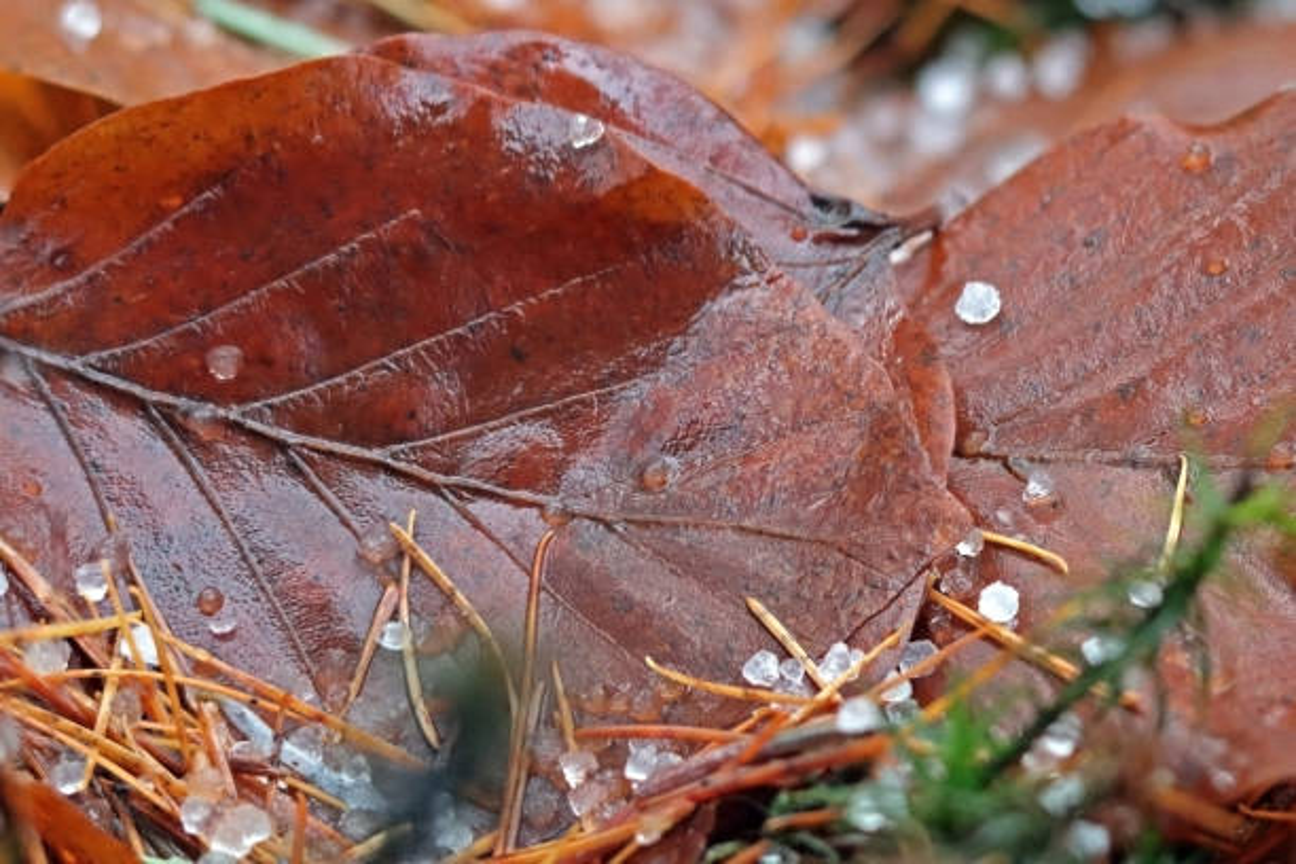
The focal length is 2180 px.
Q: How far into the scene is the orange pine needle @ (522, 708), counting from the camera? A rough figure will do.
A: I'd estimate 0.13 m.
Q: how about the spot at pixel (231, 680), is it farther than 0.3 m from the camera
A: no
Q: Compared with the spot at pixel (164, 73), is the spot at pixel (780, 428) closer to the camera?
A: yes
